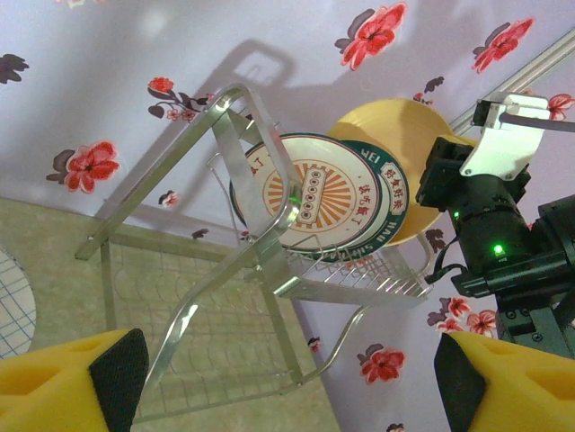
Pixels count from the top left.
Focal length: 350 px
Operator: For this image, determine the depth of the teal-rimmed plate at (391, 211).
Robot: 446mm.
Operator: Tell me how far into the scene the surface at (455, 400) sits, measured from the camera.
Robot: 84mm.
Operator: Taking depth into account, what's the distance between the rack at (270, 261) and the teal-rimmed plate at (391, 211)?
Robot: 192mm.
